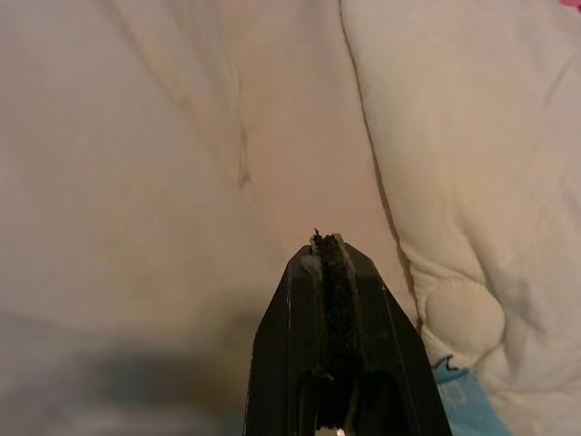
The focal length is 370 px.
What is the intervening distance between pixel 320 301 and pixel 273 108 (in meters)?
0.203

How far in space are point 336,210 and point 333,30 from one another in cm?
16.3

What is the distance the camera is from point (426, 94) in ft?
0.754

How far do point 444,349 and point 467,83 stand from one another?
0.516 feet

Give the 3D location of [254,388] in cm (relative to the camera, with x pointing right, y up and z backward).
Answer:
(-0.6, -3.2, -6.5)

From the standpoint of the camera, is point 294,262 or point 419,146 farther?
point 419,146

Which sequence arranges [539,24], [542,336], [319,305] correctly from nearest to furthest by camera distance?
[319,305] < [542,336] < [539,24]

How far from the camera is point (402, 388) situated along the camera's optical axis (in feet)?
0.207

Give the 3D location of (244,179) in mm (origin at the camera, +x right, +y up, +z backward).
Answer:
(-28, 19, -236)

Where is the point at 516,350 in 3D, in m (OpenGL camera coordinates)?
(0.107, -0.066, -0.171)

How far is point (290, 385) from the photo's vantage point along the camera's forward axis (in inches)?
2.50

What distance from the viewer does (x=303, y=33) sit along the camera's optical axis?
296mm

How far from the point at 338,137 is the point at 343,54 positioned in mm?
81

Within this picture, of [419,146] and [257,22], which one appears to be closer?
[419,146]

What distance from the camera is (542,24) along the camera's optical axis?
0.794ft

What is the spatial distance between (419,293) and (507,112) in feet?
0.383

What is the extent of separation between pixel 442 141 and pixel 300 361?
0.183m

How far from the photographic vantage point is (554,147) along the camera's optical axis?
19.8cm

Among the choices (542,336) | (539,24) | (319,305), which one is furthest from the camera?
(539,24)

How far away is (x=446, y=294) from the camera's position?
0.621 feet

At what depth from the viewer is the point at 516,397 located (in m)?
0.169

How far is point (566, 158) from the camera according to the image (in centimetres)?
19.5

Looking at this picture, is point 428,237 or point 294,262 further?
point 428,237
